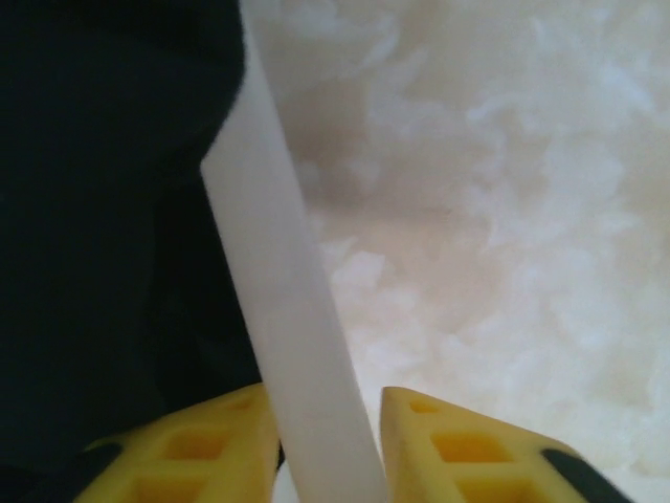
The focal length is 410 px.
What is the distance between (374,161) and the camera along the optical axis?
0.526ft

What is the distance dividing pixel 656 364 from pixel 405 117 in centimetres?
12.8

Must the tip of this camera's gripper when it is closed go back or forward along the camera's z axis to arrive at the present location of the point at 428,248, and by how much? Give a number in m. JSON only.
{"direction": "forward", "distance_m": 0.064}

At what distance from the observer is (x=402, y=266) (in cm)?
15.9

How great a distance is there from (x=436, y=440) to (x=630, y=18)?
0.540 ft

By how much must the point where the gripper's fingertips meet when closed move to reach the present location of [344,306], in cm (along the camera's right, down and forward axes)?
(0.6, -1.4, 7.0)

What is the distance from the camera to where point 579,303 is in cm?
15.0

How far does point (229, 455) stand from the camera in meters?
0.062

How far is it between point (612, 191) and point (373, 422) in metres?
0.124

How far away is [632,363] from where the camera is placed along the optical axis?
0.147 m

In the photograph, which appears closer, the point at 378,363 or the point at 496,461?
the point at 496,461

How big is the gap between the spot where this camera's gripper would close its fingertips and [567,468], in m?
0.049

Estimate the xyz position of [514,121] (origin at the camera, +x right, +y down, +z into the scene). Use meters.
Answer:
(0.069, -0.050, 0.152)

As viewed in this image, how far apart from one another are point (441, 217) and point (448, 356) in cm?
5.3

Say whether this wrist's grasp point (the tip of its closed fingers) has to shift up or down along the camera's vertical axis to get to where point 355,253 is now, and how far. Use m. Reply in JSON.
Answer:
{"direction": "up", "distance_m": 0.035}

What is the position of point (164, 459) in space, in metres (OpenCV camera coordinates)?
(-0.024, 0.030, 0.061)

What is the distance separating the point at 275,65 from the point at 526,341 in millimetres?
145

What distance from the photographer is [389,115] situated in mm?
159

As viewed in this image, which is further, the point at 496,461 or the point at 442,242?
the point at 442,242

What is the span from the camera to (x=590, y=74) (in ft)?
0.484

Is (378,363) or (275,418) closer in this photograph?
(275,418)

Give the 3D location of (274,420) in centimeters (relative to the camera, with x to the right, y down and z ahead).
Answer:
(-1.1, 3.4, 8.5)

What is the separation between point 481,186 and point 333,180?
0.056m

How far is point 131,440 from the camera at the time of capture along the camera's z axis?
6.5cm

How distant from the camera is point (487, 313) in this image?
0.508 ft
